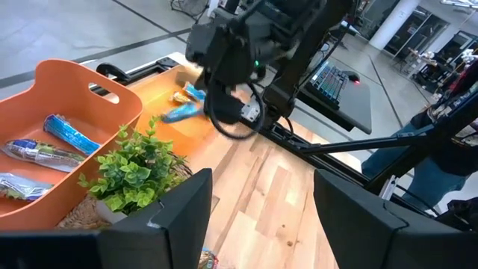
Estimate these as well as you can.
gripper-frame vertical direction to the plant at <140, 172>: Down
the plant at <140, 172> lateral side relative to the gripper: Left
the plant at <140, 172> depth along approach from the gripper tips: 165 mm
